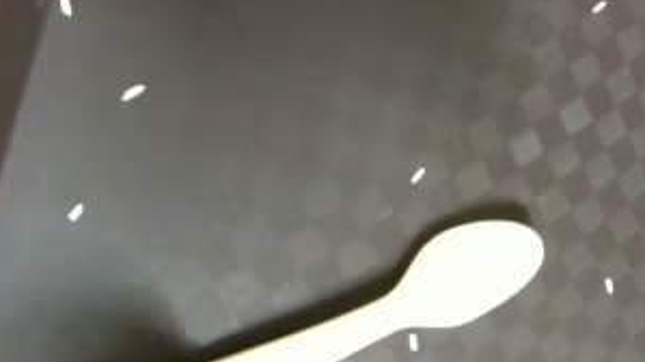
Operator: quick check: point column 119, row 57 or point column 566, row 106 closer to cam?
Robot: point column 119, row 57
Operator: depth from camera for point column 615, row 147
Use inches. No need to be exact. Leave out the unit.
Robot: 10
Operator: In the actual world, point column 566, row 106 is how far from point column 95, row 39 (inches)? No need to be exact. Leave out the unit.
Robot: 6
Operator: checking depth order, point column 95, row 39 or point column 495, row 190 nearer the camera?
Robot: point column 95, row 39
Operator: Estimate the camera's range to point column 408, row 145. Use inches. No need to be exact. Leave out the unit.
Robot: 10
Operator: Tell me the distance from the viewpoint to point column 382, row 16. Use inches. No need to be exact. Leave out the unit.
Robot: 9
